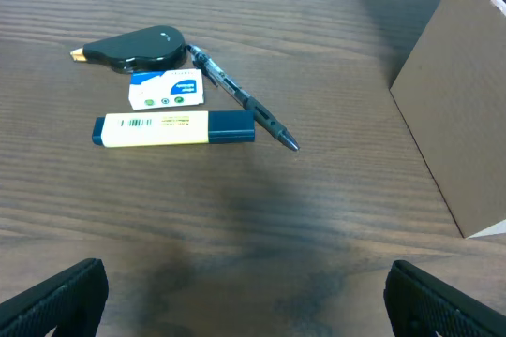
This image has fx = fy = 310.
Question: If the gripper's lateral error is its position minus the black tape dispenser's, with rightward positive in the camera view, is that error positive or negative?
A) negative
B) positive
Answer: B

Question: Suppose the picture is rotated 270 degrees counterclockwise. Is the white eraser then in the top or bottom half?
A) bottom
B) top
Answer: B

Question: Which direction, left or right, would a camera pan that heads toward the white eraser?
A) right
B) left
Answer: B

